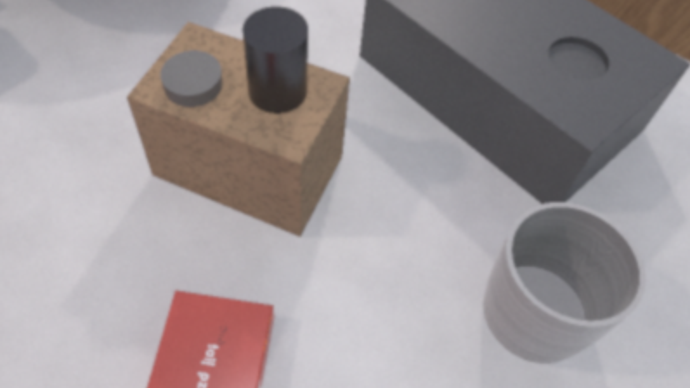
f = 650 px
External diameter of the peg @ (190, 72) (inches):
1.0 in
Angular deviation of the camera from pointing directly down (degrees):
32°
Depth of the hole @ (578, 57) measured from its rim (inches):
0.2 in
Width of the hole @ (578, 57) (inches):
1.1 in
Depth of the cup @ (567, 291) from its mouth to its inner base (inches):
1.9 in
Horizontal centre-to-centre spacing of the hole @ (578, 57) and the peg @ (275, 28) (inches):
5.6 in
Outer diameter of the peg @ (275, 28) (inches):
1.0 in
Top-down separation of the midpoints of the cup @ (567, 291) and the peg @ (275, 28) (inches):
5.3 in
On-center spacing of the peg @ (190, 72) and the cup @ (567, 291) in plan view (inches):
6.6 in
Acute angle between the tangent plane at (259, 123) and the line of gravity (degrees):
90°
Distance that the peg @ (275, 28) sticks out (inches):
1.4 in
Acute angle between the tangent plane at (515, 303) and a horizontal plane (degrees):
89°
